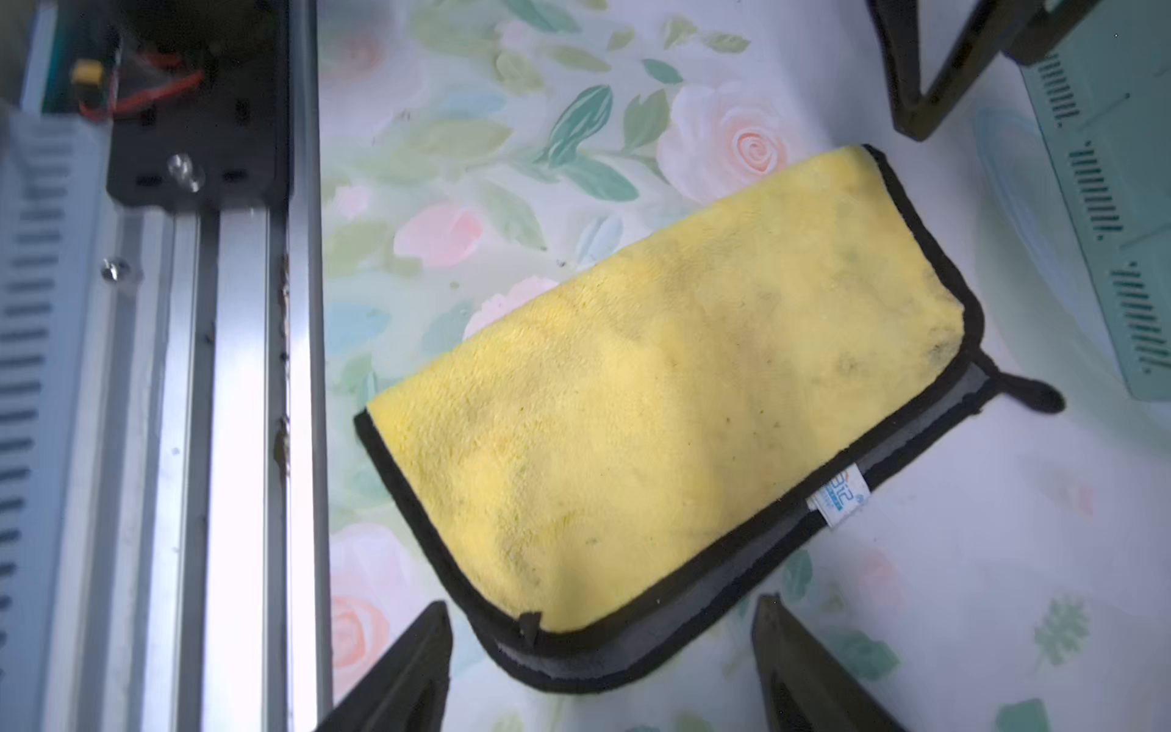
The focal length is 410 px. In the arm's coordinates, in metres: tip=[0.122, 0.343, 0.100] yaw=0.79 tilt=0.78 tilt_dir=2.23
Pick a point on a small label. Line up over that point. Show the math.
Small label: pixel (843, 494)
Going straight down, the gripper lands at: (569, 571)
Error right in the image ≈ 0.129 m
Error up in the image ≈ 0.032 m
Image right, in the arm's axes = (cos(yaw), sin(yaw)) = (cos(0.79), sin(0.79)) = (0.704, 0.710)
Image up, in the arm's axes = (-sin(yaw), cos(yaw)) = (-0.710, 0.704)
Move = error right × image right + error up × image up = 0.129 × (0.704, 0.710) + 0.032 × (-0.710, 0.704) = (0.068, 0.114) m
Goal = tip + move = (0.122, 0.343) + (0.068, 0.114) = (0.190, 0.457) m
Length of the move = √(0.068² + 0.114²) = 0.133 m
Lined up before moving (within 0.02 m)? 0.133 ≥ 0.02, so no
